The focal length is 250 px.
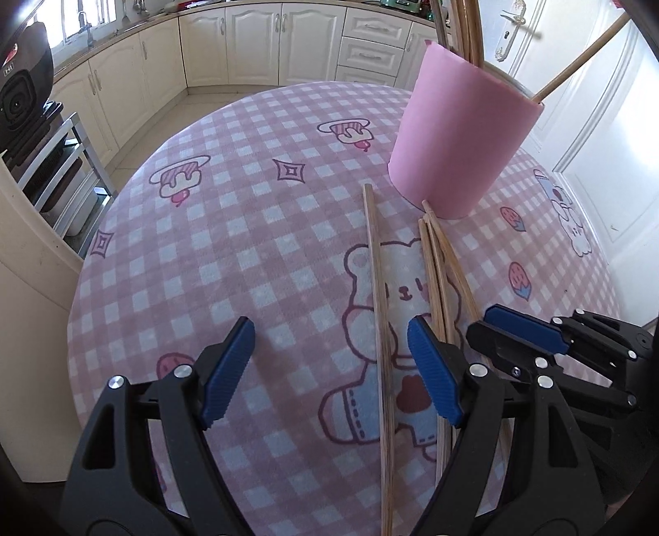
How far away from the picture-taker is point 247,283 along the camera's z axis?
0.132 meters

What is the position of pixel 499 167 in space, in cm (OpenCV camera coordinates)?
(10.9, -5.7, 13.3)

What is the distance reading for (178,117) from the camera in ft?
4.463

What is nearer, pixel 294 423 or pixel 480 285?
pixel 294 423

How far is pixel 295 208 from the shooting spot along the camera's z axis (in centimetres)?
16.2

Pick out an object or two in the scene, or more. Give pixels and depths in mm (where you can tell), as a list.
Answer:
- pink cylindrical holder [457,136]: 121 mm
- white door [597,124]
- pink checked cloth [247,248]: 143 mm

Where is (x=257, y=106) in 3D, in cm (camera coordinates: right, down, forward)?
(-7.7, -15.4, 22.6)

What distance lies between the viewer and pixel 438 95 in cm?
11.4

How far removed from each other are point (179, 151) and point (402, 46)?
5.476 feet

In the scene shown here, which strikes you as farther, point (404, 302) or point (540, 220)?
point (540, 220)

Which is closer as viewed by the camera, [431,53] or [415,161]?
[431,53]

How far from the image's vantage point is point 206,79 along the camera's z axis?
1467 mm

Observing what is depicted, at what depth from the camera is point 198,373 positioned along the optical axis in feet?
0.238

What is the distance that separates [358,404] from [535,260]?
0.620ft

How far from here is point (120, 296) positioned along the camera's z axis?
0.114 metres

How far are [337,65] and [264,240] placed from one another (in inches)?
68.89

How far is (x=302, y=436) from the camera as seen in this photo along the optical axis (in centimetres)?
9.6

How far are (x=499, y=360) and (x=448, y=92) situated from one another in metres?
0.141
